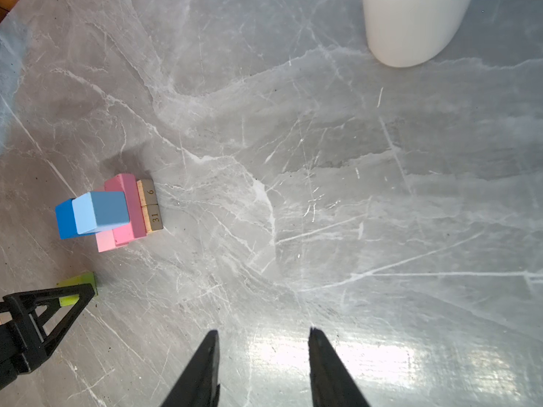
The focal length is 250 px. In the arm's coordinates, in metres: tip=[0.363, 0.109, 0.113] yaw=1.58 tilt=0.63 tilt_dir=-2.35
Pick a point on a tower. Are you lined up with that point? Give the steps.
Tower: pixel (111, 214)
Where the gripper would land if lowered straight down: (323, 269)
Error right in the picture ≈ -0.176 m
Error up in the picture ≈ 0.037 m
Picture right, in the arm's axes = (cos(yaw), sin(yaw)) = (cos(1.58), sin(1.58)) = (-0.009, 1.000)
Picture up, in the arm's axes = (-sin(yaw), cos(yaw)) = (-1.000, -0.009)
Move = error right · picture right + error up · picture up = -0.176 · (-0.009, 1.000) + 0.037 · (-1.000, -0.009) = (-0.035, -0.176) m
New position = tip + move = (0.363, 0.109) + (-0.035, -0.176) = (0.328, -0.067) m
Length of the move = √((-0.035)² + (-0.176)²) = 0.179 m
Lined up (within 0.02 m)? 0.179 ≥ 0.02, so no
